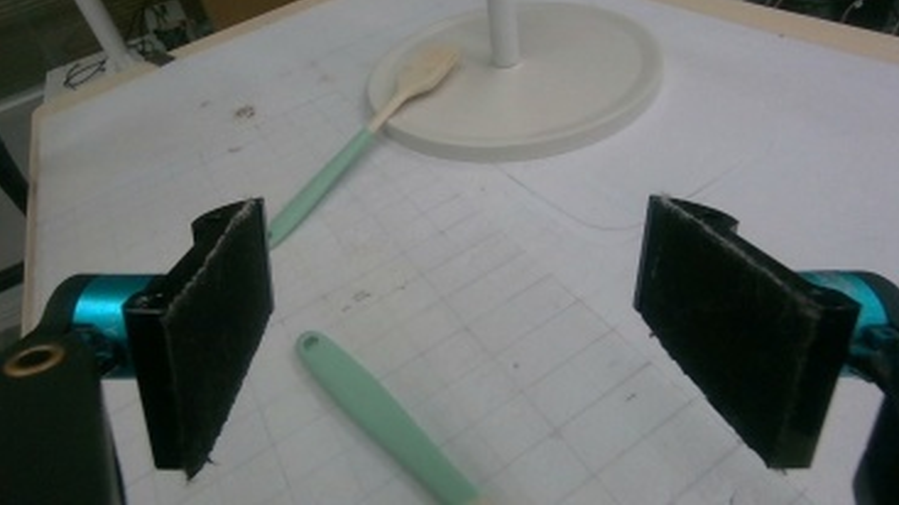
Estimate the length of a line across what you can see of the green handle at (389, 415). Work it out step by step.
True size ~ 1.6 cm
Edge pixels: (371, 434), (401, 405)
Size in the image = sqrt((401 - 371)**2 + (434 - 405)**2) = 42 px
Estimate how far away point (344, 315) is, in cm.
25.7
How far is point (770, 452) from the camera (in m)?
0.069
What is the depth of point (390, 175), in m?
0.333
